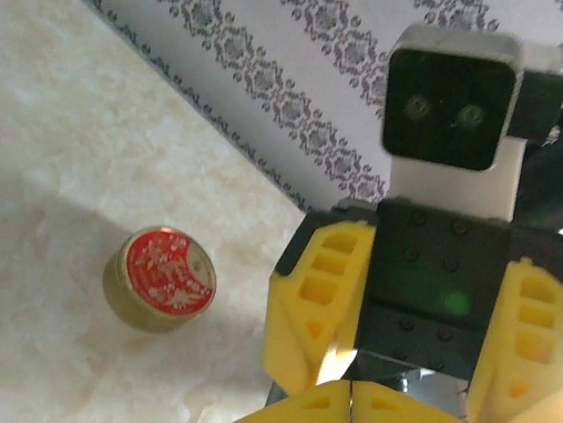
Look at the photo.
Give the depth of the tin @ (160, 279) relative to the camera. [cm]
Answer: ~40.4 centimetres
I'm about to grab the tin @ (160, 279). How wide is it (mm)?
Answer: ~102 millimetres
